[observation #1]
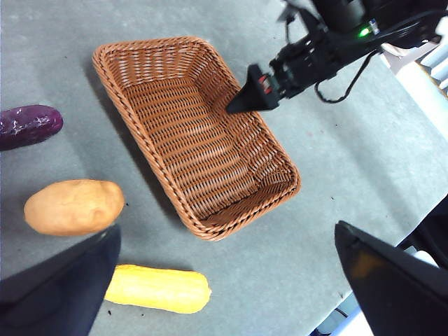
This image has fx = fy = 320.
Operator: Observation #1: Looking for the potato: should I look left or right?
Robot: Left
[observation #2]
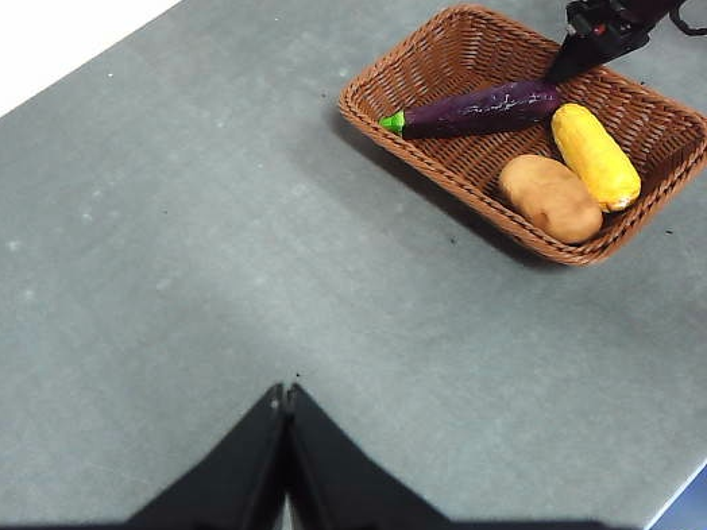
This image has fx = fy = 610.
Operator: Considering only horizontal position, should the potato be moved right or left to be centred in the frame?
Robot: Left
